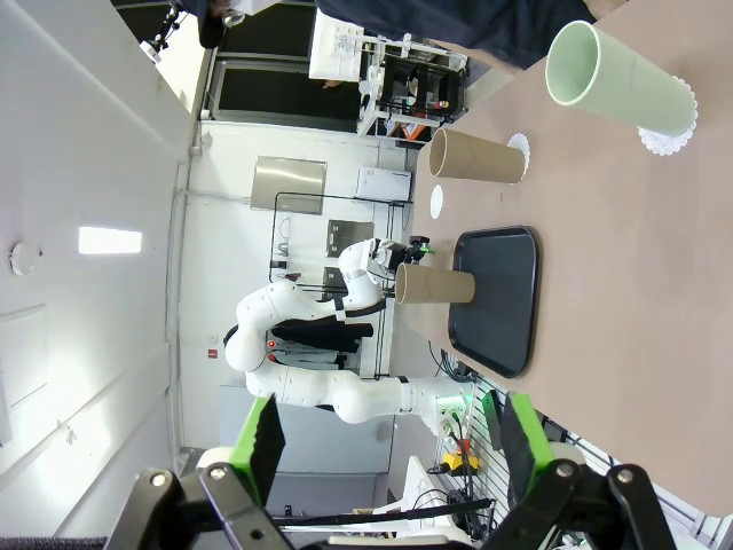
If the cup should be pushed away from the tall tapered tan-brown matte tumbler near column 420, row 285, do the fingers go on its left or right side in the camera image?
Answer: Left.
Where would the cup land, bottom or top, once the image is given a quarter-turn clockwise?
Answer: Bottom.
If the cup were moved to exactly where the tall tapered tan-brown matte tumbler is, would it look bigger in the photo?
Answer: No.
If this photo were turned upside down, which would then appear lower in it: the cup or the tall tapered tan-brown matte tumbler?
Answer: The cup.
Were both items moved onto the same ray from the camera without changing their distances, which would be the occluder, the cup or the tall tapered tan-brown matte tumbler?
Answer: The cup.
